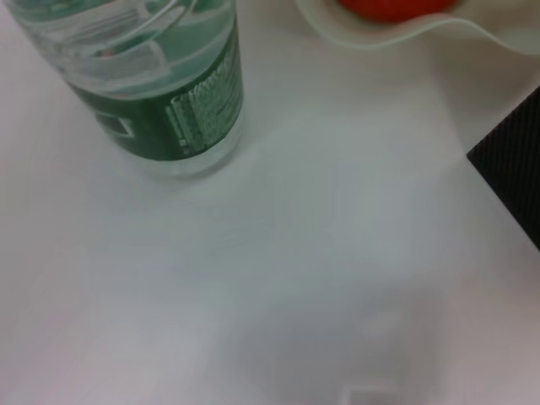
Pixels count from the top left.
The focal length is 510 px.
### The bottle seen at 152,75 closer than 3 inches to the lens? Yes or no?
no

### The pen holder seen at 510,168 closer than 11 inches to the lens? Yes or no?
yes

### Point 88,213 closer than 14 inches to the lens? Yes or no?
yes

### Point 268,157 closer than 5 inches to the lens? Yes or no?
no

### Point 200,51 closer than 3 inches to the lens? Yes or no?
no

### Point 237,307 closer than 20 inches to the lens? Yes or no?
yes

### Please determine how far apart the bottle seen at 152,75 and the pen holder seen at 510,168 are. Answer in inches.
5.7

